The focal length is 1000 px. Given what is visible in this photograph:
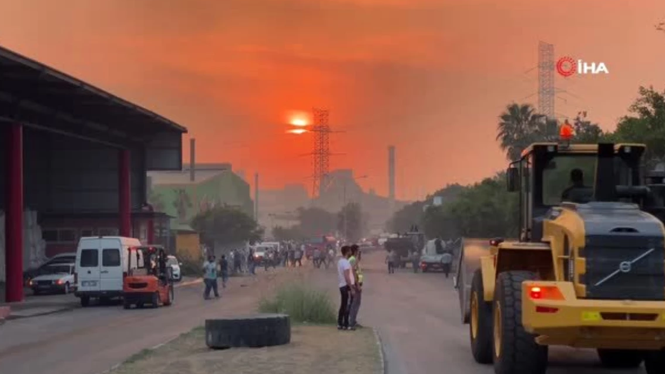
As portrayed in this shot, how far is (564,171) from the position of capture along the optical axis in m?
14.6

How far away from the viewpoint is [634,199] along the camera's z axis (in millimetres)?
13782

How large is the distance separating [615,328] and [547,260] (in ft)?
6.62

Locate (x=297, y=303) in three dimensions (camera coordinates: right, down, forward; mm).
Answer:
(-828, 2754, 23747)

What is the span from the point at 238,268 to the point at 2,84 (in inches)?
1472

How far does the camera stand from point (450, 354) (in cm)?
1775

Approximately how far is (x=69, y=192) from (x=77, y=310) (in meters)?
25.4

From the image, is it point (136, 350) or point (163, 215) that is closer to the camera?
point (136, 350)

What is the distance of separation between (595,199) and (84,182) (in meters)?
49.0

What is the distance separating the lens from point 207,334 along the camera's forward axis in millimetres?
17582

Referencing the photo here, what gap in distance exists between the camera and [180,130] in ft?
188

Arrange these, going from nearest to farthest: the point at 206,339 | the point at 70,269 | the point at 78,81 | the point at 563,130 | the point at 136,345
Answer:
the point at 563,130 < the point at 206,339 < the point at 136,345 < the point at 78,81 < the point at 70,269

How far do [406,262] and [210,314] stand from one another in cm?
5029

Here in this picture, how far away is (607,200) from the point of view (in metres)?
13.8

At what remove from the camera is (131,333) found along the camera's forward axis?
79.3 feet

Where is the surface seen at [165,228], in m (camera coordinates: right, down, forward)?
(-11.99, 2.99, 71.99)

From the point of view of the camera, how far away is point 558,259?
12.7 m

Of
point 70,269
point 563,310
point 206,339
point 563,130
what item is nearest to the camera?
point 563,310

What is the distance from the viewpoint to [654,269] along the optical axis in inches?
468

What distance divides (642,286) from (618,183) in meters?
2.64

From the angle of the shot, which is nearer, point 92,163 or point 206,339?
point 206,339

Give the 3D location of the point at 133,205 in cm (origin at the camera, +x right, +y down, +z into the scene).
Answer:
(-1225, 112, 6169)

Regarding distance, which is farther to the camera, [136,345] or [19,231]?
[19,231]
